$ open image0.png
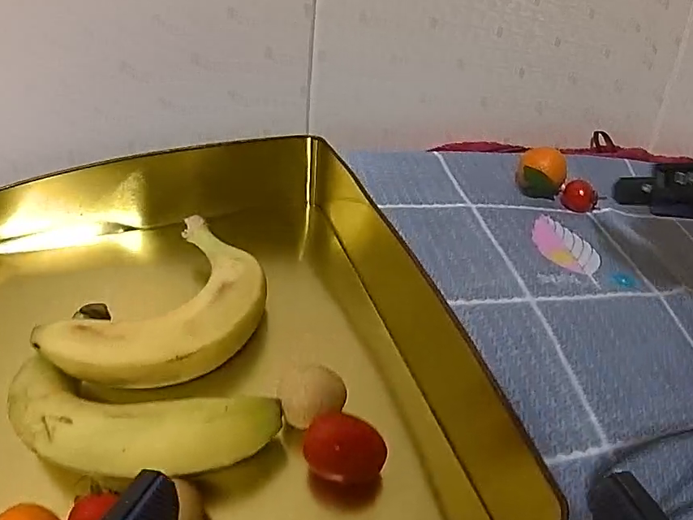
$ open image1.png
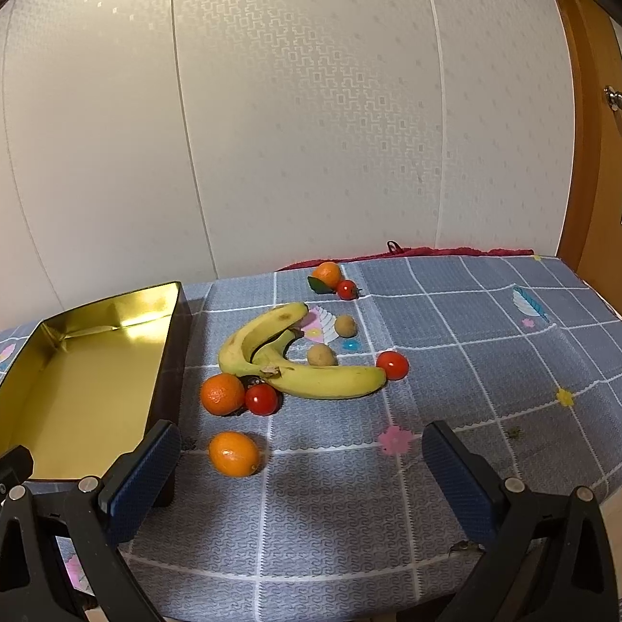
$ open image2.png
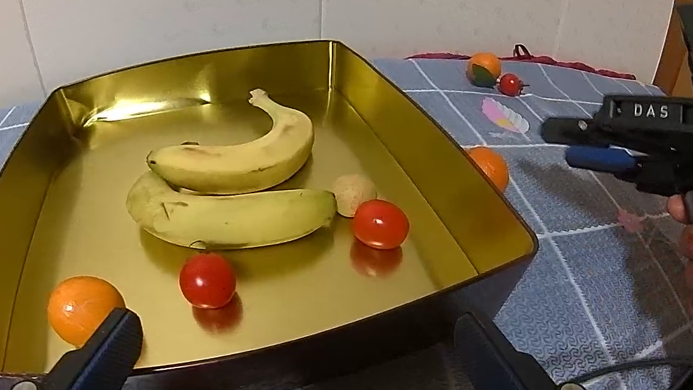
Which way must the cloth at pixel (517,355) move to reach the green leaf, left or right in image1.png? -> left
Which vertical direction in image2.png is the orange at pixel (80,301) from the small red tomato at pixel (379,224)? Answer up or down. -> down
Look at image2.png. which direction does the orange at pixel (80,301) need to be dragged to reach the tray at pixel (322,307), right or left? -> right
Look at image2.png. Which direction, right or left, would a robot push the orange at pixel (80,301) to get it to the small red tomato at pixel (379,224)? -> right
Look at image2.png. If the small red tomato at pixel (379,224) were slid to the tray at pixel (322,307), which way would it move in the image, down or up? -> down
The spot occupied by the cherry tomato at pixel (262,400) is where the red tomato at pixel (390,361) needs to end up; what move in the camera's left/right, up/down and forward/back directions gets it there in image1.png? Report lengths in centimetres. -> left: 11.7, down: 3.1 and back: 1.9
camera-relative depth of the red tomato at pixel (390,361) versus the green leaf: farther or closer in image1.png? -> closer
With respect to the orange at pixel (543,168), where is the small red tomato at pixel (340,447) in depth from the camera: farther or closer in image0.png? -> closer
